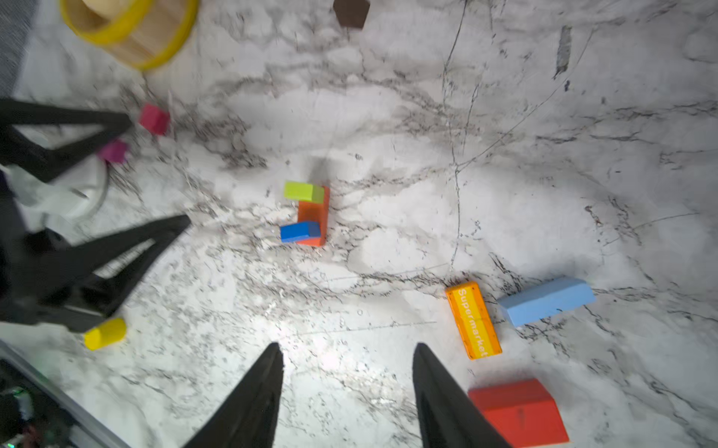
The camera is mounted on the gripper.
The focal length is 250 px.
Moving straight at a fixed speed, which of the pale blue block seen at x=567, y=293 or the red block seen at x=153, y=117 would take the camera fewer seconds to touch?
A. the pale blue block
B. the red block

A. the pale blue block

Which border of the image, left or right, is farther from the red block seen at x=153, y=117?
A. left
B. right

B. right

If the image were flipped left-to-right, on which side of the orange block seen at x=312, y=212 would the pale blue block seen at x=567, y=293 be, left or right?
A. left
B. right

A. left

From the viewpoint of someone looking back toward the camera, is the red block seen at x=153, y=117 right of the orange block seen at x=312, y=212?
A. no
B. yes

B. yes

